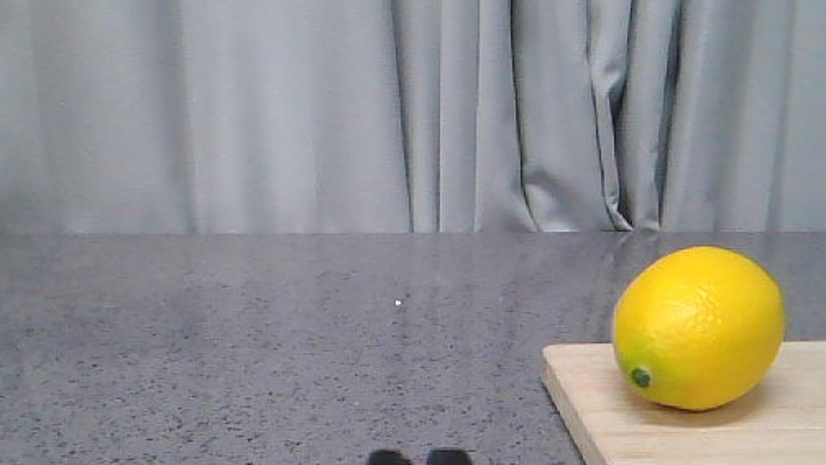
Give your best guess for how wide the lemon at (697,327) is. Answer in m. approx. 0.071 m
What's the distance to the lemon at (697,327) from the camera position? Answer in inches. approx. 12.9 in
